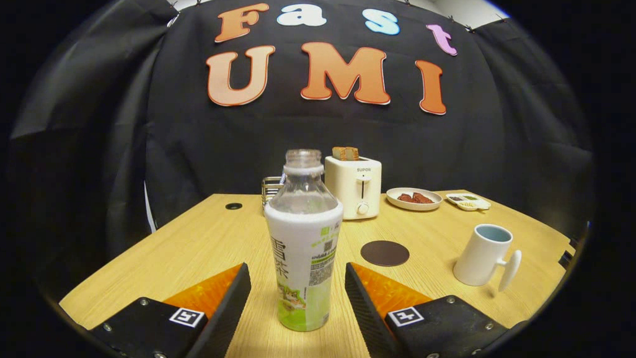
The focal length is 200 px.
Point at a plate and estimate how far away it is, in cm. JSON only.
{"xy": [421, 207], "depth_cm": 49.7}
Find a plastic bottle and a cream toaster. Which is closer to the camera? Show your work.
Plastic bottle: at (303, 210), depth ≈ 12.9 cm
Cream toaster: at (353, 176), depth ≈ 46.5 cm
Compare the depths: 12.9 < 46.5
Closer: plastic bottle
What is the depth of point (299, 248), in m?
0.133
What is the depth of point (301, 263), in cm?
13.8
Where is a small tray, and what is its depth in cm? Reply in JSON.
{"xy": [465, 201], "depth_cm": 51.5}
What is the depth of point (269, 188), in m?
0.532
